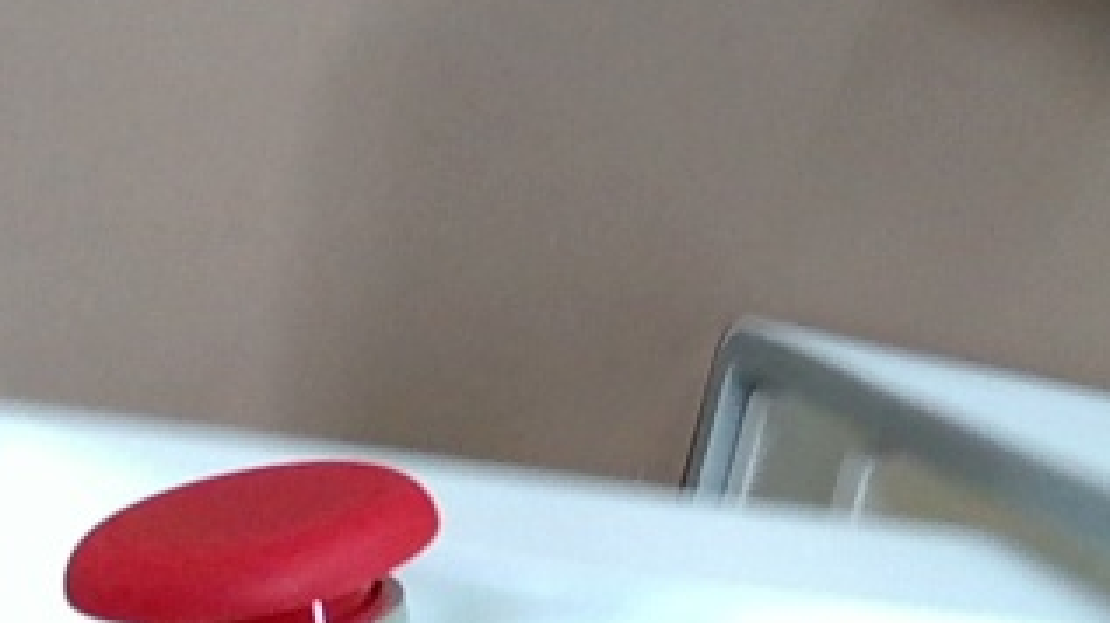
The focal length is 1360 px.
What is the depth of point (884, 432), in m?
0.286
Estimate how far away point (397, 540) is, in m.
0.142
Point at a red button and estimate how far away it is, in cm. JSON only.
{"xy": [260, 561], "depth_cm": 13.6}
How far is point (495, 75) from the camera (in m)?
0.361
